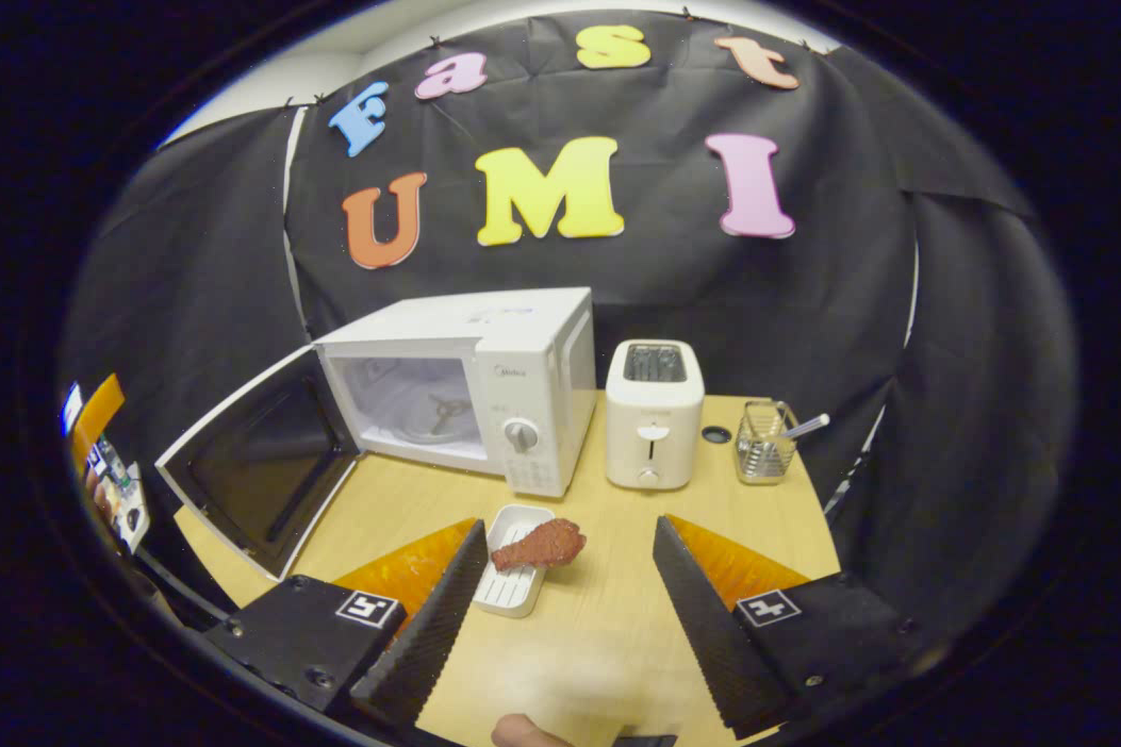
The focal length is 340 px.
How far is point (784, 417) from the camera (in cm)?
46.4
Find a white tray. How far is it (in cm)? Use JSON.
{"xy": [506, 594], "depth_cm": 30.4}
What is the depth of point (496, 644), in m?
0.247
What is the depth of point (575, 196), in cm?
64.2
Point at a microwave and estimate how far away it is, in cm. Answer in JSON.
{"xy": [449, 381], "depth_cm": 69.1}
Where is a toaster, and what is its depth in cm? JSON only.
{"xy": [666, 402], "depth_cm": 38.3}
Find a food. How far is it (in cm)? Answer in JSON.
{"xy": [553, 544], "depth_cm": 28.5}
